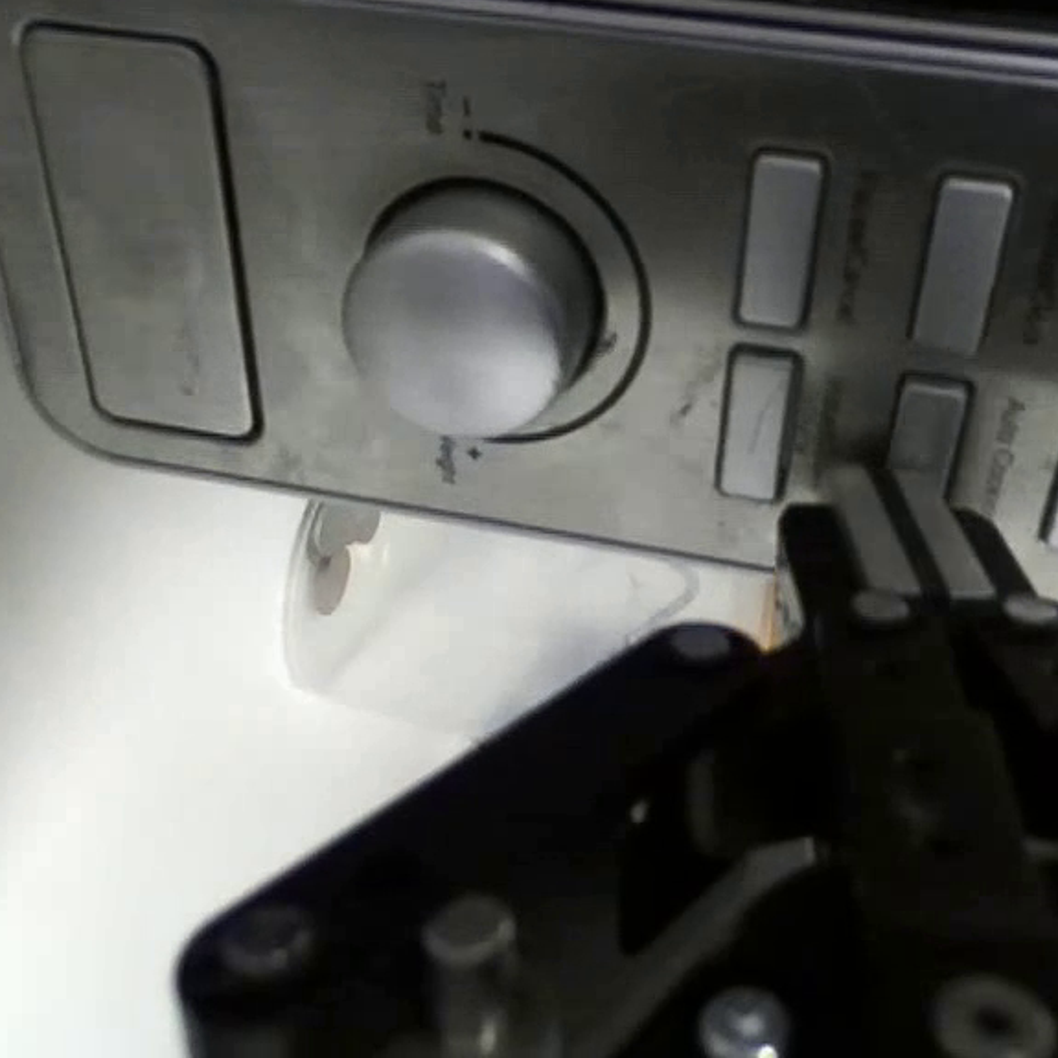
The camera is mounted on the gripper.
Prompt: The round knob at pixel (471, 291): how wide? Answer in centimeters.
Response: Around 3.1 centimeters

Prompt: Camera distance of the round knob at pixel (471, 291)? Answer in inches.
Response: Around 6.2 inches

